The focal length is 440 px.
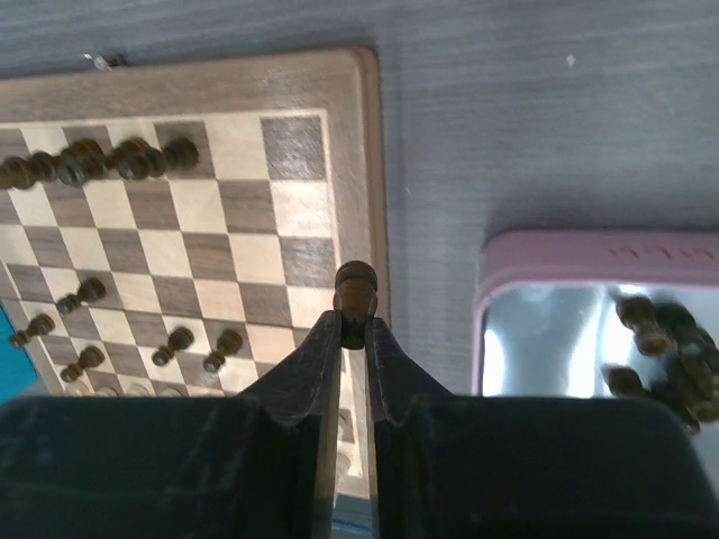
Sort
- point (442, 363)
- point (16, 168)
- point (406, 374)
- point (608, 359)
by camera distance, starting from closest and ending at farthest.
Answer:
1. point (406, 374)
2. point (16, 168)
3. point (608, 359)
4. point (442, 363)

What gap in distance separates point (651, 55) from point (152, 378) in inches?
13.58

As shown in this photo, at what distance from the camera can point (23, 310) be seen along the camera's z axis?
1.052 feet

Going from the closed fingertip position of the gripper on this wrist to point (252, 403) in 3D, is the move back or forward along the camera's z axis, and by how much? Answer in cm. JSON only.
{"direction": "back", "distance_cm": 11.0}

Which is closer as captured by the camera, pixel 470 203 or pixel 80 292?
pixel 470 203

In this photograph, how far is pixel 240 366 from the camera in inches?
11.18

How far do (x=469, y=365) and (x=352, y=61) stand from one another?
181mm

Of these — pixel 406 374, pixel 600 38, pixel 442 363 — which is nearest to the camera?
pixel 406 374

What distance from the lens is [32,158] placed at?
209 mm

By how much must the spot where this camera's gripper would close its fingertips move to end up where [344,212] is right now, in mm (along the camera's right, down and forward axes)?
(-5, -46, 67)

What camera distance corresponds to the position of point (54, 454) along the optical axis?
3.1 cm

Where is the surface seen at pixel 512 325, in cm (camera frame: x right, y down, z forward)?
(8.4, 3.1, 24.3)

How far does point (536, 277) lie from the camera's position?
0.579 ft

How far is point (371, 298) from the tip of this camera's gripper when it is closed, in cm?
1.2

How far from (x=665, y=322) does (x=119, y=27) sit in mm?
314

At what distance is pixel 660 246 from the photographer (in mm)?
191

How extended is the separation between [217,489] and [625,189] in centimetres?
22.2

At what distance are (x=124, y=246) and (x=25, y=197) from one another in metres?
0.072

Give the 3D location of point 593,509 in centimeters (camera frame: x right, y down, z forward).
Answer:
(1.6, 1.6, 2.9)

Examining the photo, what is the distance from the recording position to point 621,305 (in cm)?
22.2

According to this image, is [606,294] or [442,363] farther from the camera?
[442,363]

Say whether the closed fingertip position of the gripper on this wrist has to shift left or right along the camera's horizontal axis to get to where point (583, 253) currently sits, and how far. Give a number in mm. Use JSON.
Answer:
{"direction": "right", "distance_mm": 100}

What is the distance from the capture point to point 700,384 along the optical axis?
0.648 ft

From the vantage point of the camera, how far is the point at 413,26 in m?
0.195

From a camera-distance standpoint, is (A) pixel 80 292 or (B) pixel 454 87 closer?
(B) pixel 454 87

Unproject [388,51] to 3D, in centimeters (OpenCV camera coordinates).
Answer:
(1.2, -10.1, 20.2)

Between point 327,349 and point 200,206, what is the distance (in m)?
0.162
